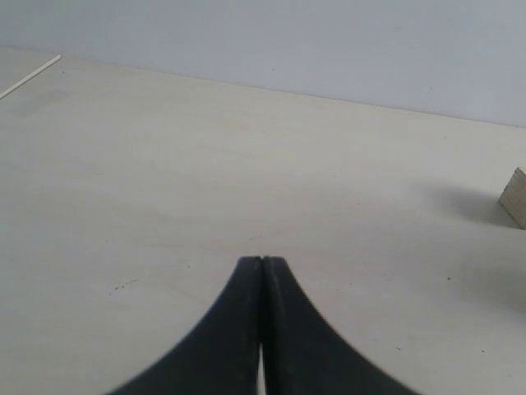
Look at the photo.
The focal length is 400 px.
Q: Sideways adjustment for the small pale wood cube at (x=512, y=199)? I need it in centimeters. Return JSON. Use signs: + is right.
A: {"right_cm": 28.3}
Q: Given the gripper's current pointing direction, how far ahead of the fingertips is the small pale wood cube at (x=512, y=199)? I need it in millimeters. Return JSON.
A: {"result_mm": 326}
